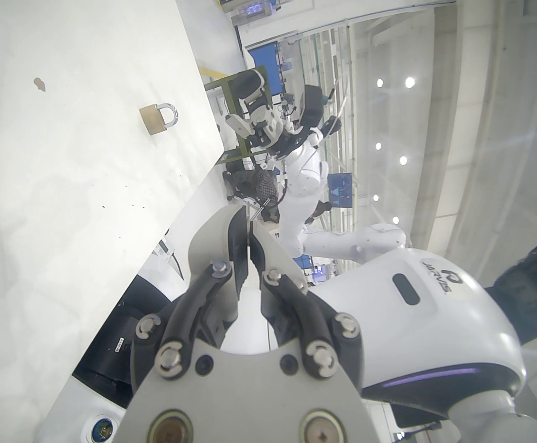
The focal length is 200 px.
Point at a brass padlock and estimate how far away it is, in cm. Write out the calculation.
Location: (153, 120)
Edge pixels: (155, 104), (164, 130)
Span in the image = sqrt((164 - 155)^2 + (130 - 104)^2) = 28 px
Actual span: about 4.5 cm
Distance = focal length * actual span / span in the image = 200 * 4.5 / 28 = 32.1 cm
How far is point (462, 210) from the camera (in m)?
3.635
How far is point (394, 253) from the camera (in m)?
0.430
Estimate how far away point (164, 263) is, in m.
0.730
